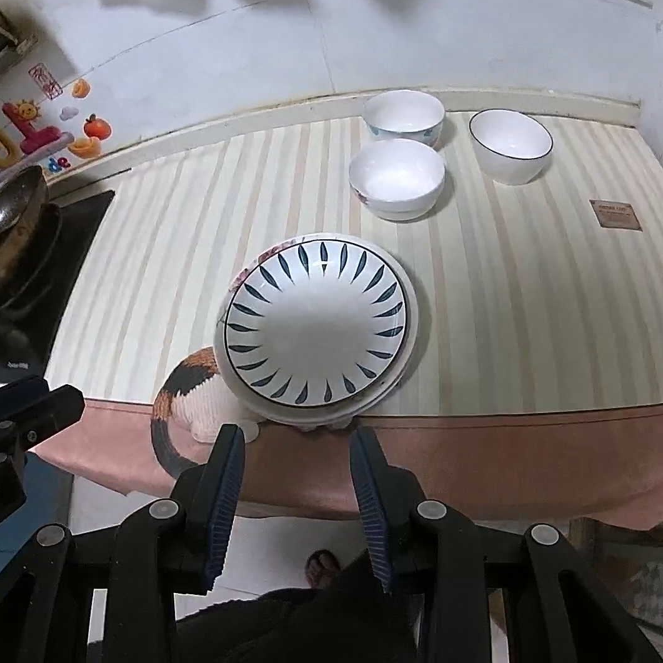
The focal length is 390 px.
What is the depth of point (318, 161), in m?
0.53
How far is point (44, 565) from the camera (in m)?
0.05
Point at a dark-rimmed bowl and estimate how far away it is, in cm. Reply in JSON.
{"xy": [511, 140], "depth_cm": 43.6}
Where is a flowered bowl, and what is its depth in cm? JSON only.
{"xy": [396, 176], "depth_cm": 46.4}
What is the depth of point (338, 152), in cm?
52.7
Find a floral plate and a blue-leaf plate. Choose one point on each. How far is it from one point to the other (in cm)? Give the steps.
Floral plate: at (239, 282), depth ≈ 41.5 cm
Blue-leaf plate: at (316, 325), depth ≈ 39.9 cm
Difference across the image ≈ 9.6 cm
Depth difference = 41.5 - 39.9 = 1.6 cm
Distance = sqrt(difference across the image^2 + depth difference^2) = sqrt(9.6^2 + 1.6^2) = 9.7 cm
